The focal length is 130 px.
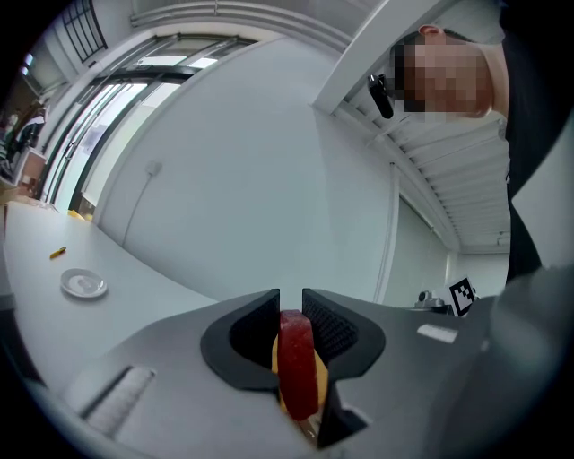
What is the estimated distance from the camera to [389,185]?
48.98 inches

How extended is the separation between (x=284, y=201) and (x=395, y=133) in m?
1.57

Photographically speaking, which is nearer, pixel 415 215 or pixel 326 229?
pixel 326 229

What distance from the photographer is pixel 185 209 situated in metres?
0.65

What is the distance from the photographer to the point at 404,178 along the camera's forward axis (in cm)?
135.2

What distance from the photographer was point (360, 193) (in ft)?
3.50

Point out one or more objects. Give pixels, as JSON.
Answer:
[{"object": "plate", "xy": [84, 283]}]

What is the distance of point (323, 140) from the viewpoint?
3.278 feet

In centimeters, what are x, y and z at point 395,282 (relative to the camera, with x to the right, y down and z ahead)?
(128.6, 70.8, 133.0)

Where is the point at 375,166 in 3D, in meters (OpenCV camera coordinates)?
(0.880, -0.603, 1.190)

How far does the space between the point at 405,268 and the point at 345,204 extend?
138.9 centimetres

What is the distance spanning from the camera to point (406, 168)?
123.8 centimetres

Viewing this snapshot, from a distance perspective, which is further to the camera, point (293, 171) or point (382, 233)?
point (382, 233)

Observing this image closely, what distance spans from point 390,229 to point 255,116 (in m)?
1.55

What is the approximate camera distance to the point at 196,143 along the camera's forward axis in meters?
0.70

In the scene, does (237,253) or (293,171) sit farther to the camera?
(293,171)

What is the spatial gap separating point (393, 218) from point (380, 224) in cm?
21.9

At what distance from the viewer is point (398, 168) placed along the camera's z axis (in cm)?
130.0
